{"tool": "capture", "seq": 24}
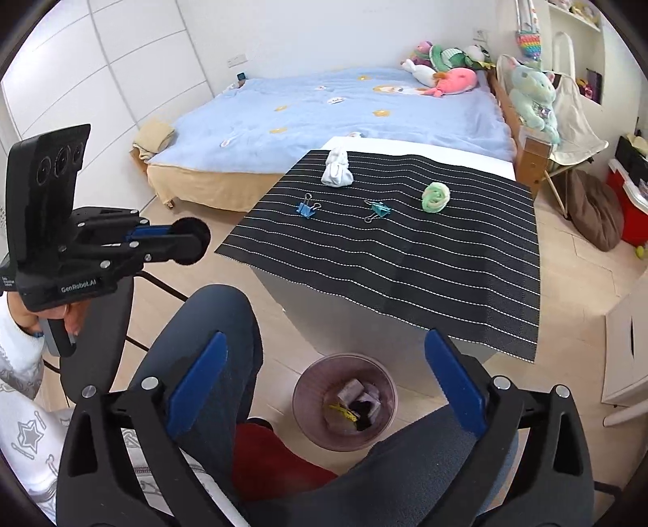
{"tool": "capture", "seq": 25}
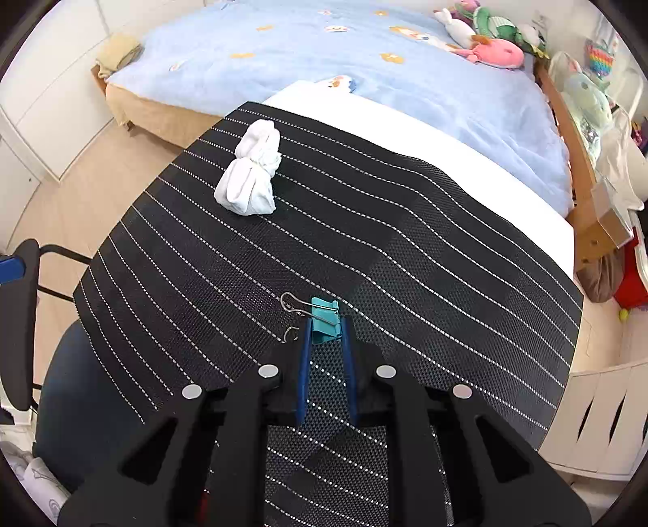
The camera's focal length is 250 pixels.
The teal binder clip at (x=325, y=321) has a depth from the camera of 13.5 cm.
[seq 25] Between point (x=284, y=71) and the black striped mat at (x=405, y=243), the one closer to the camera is the black striped mat at (x=405, y=243).
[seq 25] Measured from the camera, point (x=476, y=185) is 19.1 cm away.
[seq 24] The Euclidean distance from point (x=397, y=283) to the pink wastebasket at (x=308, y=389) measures 38.8 cm.
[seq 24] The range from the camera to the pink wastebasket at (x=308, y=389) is 51.4 cm.
